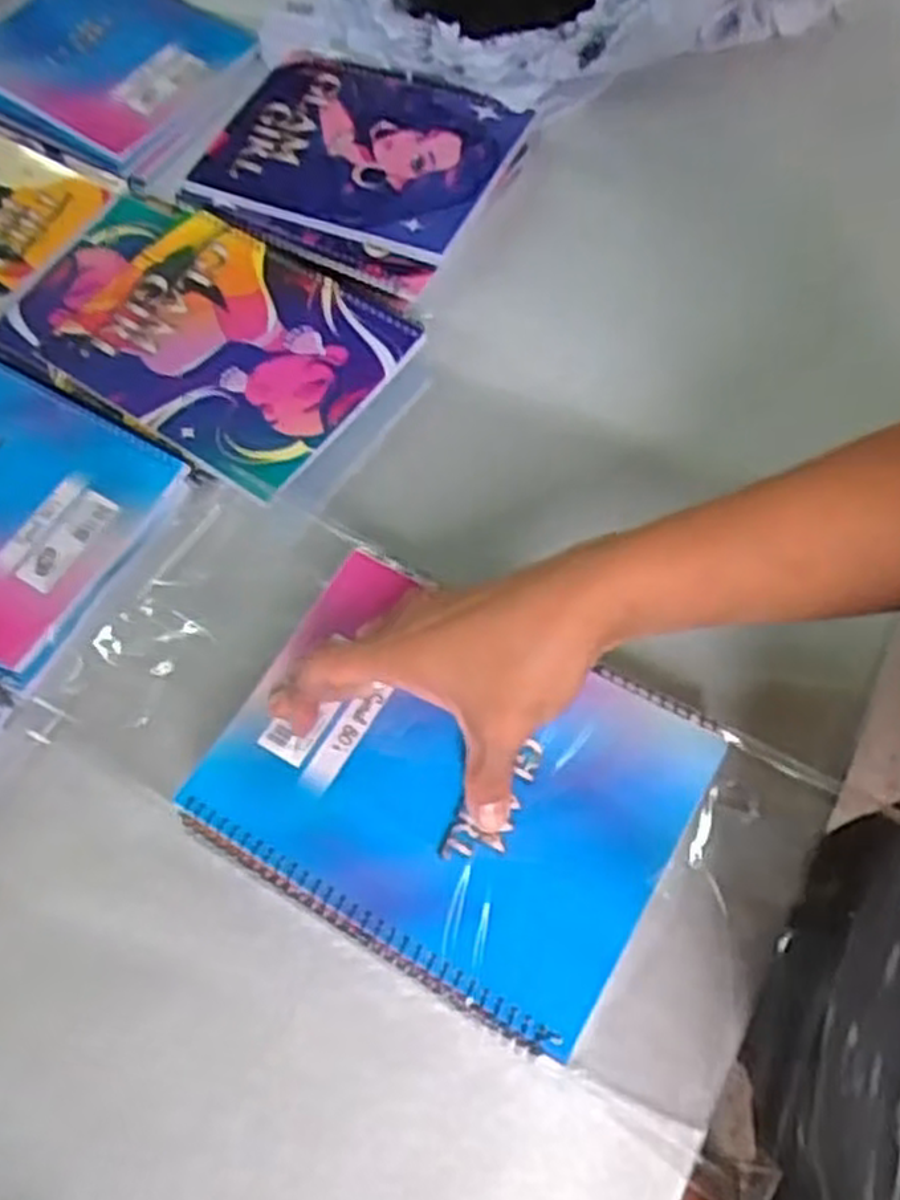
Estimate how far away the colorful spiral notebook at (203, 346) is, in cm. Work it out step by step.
Endpoints: (56, 260), (353, 420)
True span ~ 20.8 cm
Span in the image = sqrt((353 - 56)**2 + (420 - 260)**2) = 337 px
Focal length ~ 980 px
Distance from the camera = focal length * true span / span in the image = 980 * 20.8 / 337 = 60.5 cm
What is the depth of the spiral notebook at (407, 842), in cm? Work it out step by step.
Endpoints: (252, 692), (648, 906)
True span ~ 19.7 cm
Span in the image = sqrt((648 - 252)**2 + (906 - 692)**2) = 450 px
Distance from the camera = focal length * true span / span in the image = 980 * 19.7 / 450 = 42.9 cm
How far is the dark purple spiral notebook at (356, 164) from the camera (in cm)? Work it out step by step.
Endpoints: (242, 103), (473, 214)
True span ~ 17.1 cm
Span in the image = sqrt((473 - 242)**2 + (214 - 103)**2) = 256 px
Distance from the camera = focal length * true span / span in the image = 980 * 17.1 / 256 = 65.5 cm
